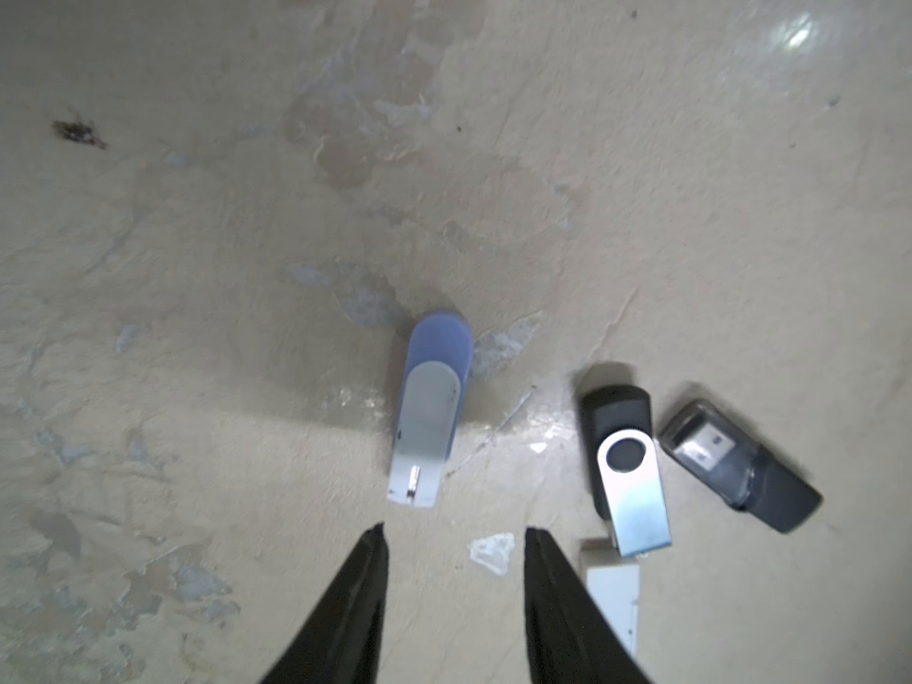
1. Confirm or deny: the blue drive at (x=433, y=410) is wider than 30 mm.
No
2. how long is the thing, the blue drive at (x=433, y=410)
Probably 61 mm.
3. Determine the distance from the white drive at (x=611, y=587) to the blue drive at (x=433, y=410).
roughly 89 mm
